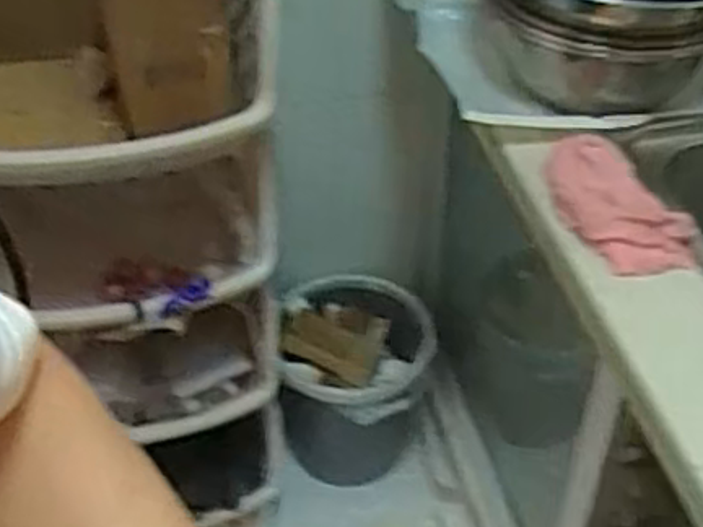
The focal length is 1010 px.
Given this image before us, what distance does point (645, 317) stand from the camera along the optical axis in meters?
0.819

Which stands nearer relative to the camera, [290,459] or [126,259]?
[126,259]

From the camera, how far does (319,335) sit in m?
1.526

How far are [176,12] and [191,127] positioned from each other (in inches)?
4.39

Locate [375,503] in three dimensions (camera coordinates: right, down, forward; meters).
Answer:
(0.037, 0.373, 1.555)

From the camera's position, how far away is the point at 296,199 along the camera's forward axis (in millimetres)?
1708

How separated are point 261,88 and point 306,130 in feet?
1.706

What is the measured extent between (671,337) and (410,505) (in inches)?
31.62

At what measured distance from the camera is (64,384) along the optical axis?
38.9cm

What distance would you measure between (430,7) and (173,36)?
314 millimetres

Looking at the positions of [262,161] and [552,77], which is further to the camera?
[262,161]

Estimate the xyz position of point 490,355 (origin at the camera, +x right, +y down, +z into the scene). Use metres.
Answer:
(0.213, 0.141, 1.537)

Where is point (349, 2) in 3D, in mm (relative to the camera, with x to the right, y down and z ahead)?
(-3, -323, 1255)

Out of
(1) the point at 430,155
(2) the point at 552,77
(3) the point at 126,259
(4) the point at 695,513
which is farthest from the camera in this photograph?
(1) the point at 430,155

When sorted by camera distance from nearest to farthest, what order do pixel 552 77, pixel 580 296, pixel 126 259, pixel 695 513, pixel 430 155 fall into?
1. pixel 695 513
2. pixel 580 296
3. pixel 552 77
4. pixel 126 259
5. pixel 430 155

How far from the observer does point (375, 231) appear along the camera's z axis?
1.709 m

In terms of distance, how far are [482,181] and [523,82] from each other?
50.8 centimetres

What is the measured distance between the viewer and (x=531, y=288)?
1.615 meters

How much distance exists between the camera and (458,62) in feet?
3.588

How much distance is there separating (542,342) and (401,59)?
0.481 metres

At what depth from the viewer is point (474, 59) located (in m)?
1.085

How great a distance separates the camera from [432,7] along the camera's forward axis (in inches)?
45.45
